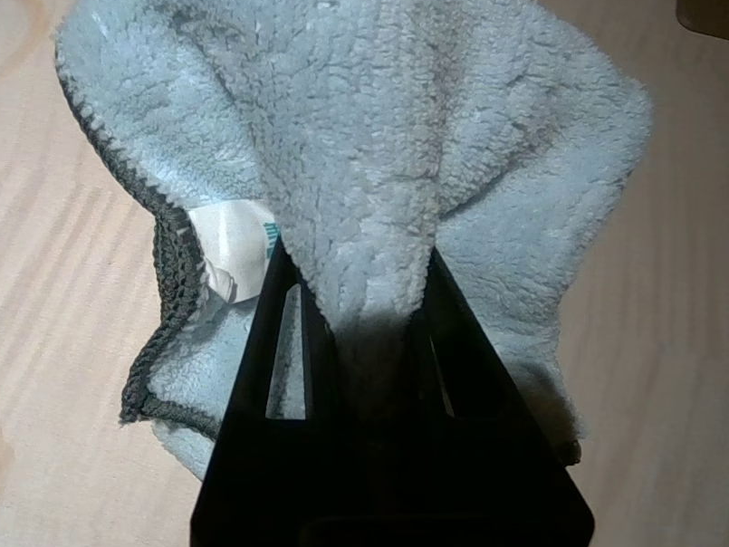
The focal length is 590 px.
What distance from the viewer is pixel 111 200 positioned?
25.2cm

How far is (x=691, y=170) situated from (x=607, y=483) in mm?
143

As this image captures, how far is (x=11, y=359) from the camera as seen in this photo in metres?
0.234

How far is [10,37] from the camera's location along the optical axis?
0.869 ft

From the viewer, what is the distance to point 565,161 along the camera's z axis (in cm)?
14.1

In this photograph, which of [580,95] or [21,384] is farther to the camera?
[21,384]

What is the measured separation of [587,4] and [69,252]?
27.1cm

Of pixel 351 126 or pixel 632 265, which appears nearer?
pixel 351 126

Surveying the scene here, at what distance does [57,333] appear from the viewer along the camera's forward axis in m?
0.238

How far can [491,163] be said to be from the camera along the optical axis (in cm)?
13.1

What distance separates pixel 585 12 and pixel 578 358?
16.7 centimetres

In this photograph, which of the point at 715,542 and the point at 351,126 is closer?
the point at 351,126

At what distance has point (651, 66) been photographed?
285 mm

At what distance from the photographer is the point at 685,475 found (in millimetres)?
247

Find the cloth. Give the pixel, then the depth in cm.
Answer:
(363, 117), 10.2 cm

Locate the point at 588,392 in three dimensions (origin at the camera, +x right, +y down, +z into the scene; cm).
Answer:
(9.1, 4.9, 25.0)

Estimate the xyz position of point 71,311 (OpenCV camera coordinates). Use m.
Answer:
(-0.127, 0.017, 0.241)
